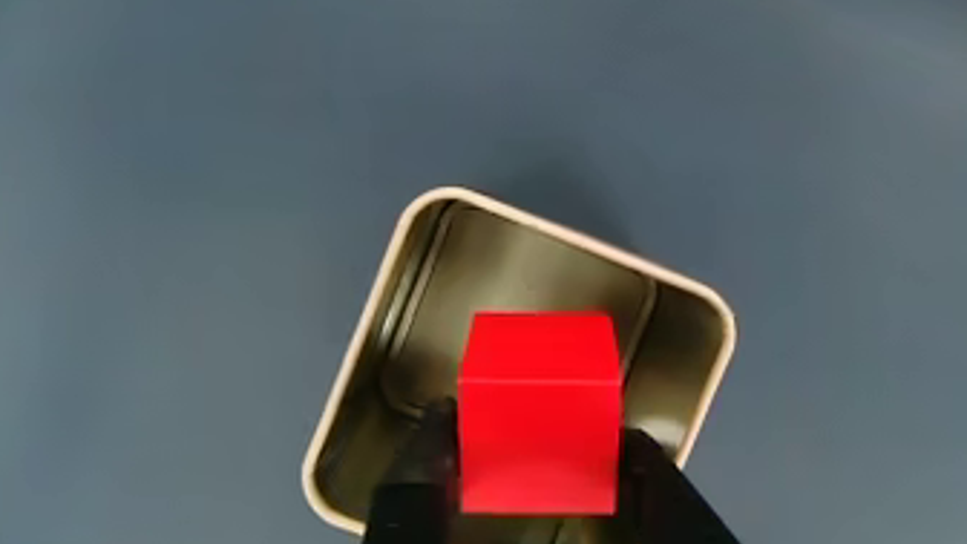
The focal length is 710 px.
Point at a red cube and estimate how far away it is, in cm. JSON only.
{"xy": [536, 410], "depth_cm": 13.9}
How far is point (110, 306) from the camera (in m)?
0.24
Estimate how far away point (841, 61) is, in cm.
24.8
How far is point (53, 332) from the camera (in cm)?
23.5
